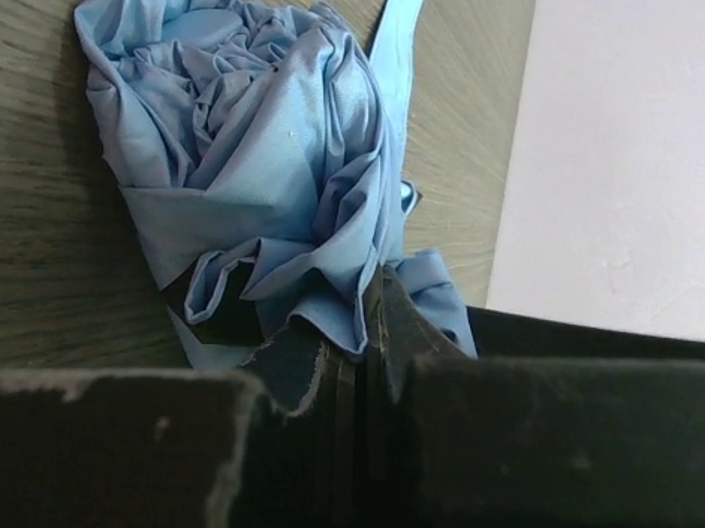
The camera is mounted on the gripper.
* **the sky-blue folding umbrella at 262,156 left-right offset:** Left 0.017m
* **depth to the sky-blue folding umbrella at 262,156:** 0.111m
